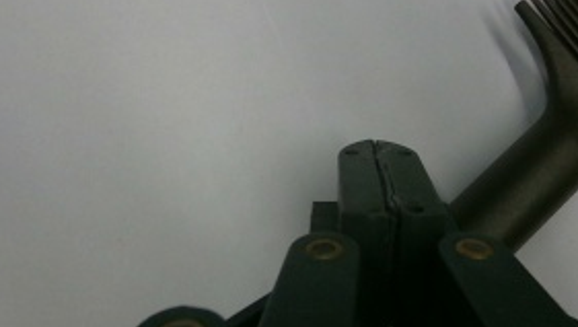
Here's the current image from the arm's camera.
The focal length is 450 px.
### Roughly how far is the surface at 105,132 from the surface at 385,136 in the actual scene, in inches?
2.8 in

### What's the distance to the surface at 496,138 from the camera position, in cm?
11.5 cm

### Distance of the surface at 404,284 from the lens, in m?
0.074 m

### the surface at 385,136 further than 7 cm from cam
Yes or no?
Yes

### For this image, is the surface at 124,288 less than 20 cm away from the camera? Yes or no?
Yes

